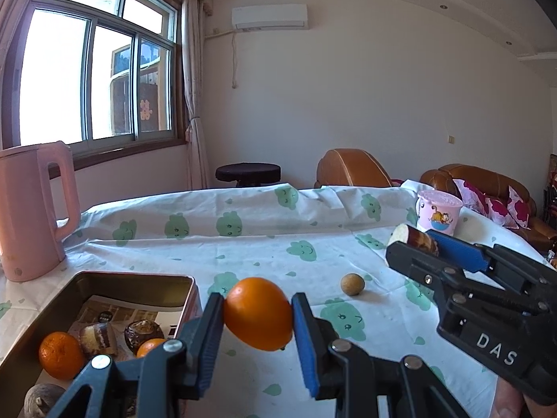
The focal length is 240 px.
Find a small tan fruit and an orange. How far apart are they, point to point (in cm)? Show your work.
Small tan fruit: at (353, 284), depth ≈ 25.6 cm
Orange: at (258, 313), depth ≈ 10.6 cm
Difference in the image plane ≈ 11.0 cm
Depth difference = 25.6 − 10.6 = 15.0 cm
Distance = √(difference in the image plane² + depth difference²) = √(11.0² + 15.0²) = 18.6 cm
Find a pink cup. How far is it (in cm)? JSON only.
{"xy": [437, 209], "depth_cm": 35.8}
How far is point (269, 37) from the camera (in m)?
1.893
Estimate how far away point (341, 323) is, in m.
0.222
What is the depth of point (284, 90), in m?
2.133
